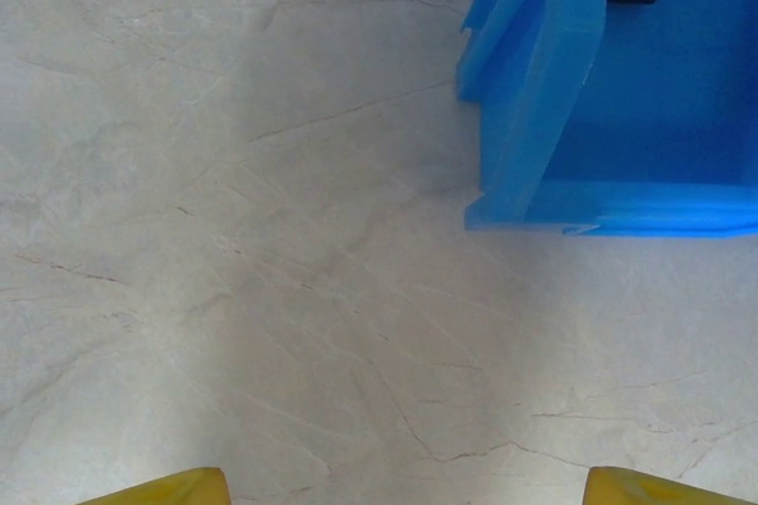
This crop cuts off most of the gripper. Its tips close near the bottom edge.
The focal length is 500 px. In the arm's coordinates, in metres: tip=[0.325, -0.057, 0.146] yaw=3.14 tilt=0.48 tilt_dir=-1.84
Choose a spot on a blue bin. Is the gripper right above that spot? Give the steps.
Blue bin: pixel (662, 118)
Spot straight below the gripper: (363, 390)
Error right in the image ≈ 0.137 m
Error up in the image ≈ 0.122 m
Image right, in the arm's axes = (cos(yaw), sin(yaw)) = (cos(3.14), sin(3.14)) = (-1.000, 0.002)
Image up, in the arm's axes = (-sin(yaw), cos(yaw)) = (-0.002, -1.000)
Move = error right · image right + error up · image up = 0.137 · (-1.000, 0.002) + 0.122 · (-0.002, -1.000) = (-0.137, -0.122) m
Target = tip + move = (0.325, -0.057) + (-0.137, -0.122) = (0.188, -0.179) m
Distance to move = √((-0.137)² + (-0.122)²) = 0.183 m
Lined up (within 0.02 m)? 0.183 ≥ 0.02, so no
